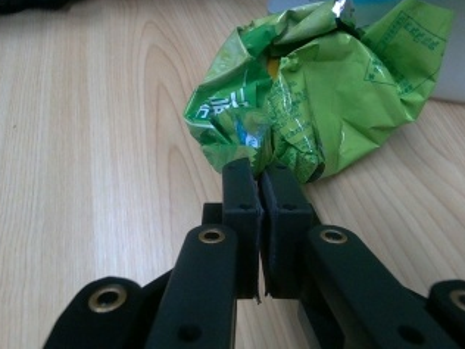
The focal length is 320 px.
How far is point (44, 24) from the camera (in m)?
0.25
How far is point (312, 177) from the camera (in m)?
0.14
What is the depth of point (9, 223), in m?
0.16
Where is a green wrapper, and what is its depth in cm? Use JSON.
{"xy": [317, 83], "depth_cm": 12.9}
